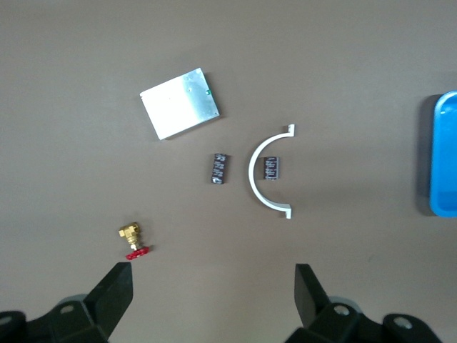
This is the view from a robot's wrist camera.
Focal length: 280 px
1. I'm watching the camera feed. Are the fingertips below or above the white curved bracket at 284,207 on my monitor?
The fingertips appear below the white curved bracket at 284,207 in the picture.
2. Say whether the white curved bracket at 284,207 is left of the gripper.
no
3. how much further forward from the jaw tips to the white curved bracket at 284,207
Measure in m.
0.429m along the approach axis.
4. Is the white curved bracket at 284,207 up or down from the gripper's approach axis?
Move the gripper down.
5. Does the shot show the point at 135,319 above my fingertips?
No.
